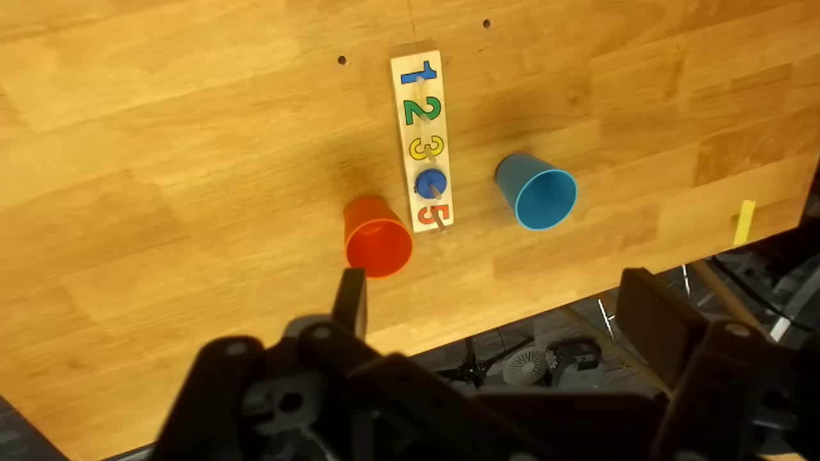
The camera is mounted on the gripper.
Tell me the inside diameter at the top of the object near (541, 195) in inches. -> 2.8
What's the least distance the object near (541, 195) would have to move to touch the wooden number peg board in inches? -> 2.1
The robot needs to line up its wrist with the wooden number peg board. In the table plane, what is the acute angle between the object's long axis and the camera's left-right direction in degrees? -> 83
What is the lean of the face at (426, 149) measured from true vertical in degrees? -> 86
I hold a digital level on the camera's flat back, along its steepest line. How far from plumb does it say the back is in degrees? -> 58
